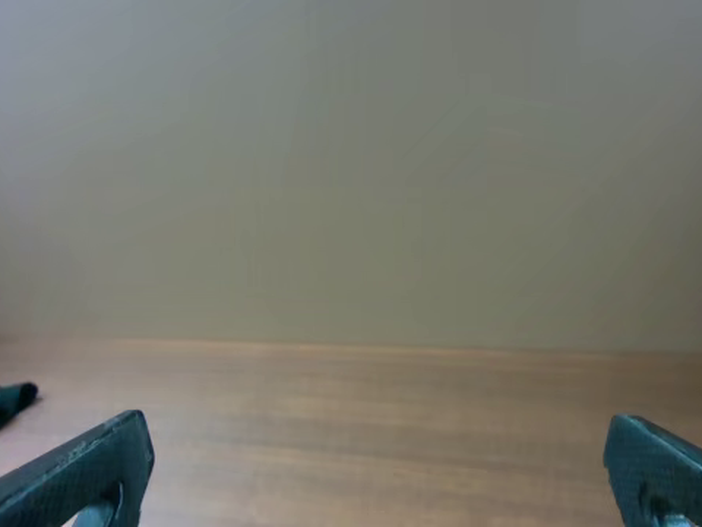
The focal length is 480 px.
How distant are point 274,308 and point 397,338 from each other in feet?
0.633

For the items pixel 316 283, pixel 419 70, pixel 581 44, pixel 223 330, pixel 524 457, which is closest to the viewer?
pixel 524 457

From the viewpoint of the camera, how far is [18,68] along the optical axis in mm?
719

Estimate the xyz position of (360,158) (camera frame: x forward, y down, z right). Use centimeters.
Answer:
(61.0, -13.4, 1.4)

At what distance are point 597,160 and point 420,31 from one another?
0.826 ft

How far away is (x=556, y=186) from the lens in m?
0.549

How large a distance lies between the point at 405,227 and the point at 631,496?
549 millimetres

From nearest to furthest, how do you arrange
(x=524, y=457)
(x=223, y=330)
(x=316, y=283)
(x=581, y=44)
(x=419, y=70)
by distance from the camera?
(x=524, y=457) < (x=581, y=44) < (x=419, y=70) < (x=316, y=283) < (x=223, y=330)

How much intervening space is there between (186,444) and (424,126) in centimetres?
45.7

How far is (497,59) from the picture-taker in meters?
0.520

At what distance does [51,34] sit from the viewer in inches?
26.87

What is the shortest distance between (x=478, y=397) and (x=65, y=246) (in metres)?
0.700

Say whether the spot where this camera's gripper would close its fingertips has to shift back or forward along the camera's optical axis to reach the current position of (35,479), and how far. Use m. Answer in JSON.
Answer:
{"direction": "back", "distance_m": 0.027}

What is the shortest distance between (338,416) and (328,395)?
4.7 cm

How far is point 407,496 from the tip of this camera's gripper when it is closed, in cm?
37.3

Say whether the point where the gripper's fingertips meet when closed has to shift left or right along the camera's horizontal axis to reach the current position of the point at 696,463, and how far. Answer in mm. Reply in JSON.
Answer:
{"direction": "right", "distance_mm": 45}

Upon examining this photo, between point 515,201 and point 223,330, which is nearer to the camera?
point 515,201

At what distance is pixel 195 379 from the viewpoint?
2.222 feet

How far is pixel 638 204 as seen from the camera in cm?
52.7

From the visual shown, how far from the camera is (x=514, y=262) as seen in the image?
59.6cm

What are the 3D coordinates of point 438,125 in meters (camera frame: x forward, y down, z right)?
(0.566, -0.167, 0.106)

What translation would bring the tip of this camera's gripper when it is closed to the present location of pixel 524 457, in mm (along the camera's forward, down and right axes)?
(350, 152, 160)

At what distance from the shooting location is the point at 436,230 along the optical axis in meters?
0.612

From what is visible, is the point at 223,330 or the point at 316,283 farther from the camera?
the point at 223,330

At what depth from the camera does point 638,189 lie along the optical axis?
0.522 metres

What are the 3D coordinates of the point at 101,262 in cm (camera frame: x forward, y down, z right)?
(80.4, -0.1, -40.4)
